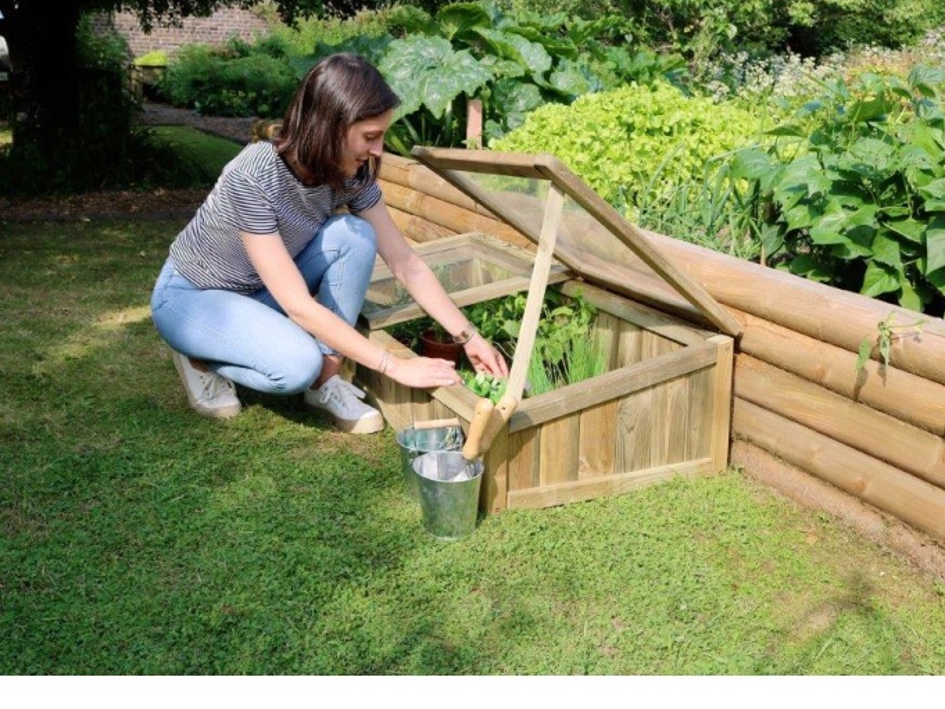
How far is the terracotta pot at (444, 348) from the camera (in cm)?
411.3
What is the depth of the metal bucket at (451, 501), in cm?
304.3
